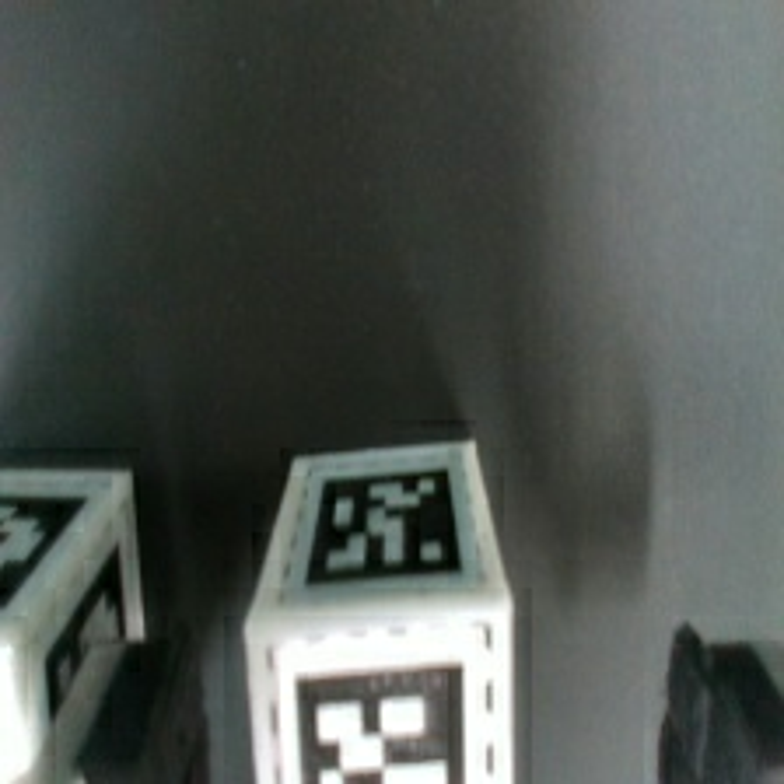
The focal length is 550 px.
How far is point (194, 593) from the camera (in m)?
0.095
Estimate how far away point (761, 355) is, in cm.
9.1
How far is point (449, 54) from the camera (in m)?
0.083
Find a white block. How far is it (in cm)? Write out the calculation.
Pixel: (386, 656)
Opposite edges: (250, 614), (509, 614)
Span in pixels = 509 - 250 = 259 px
Real span ≈ 3.0 cm
Depth = focal length × real span / span in pixels = 550 × 3.0 / 259 = 6.4 cm
